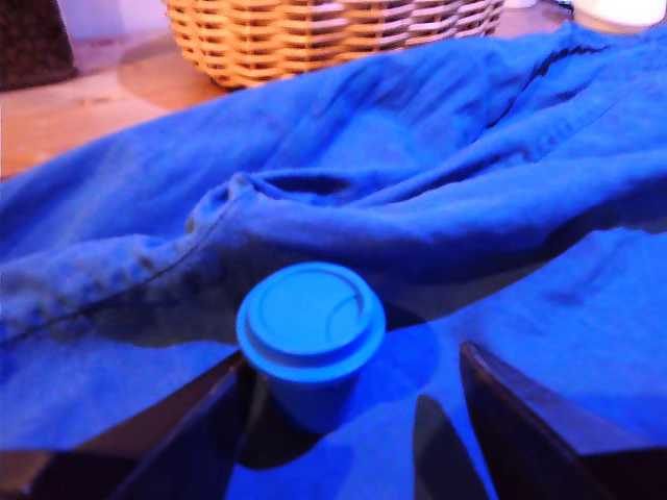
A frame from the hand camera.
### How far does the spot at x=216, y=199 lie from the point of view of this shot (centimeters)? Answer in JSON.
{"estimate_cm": 13}

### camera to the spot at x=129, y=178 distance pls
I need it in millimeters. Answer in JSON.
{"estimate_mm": 165}

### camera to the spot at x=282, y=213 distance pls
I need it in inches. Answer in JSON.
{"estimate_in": 5}

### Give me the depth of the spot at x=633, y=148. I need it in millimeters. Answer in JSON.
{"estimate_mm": 188}

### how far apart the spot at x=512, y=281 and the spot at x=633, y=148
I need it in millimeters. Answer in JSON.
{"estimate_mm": 79}

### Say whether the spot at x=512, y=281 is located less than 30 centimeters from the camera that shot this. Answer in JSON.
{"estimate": true}

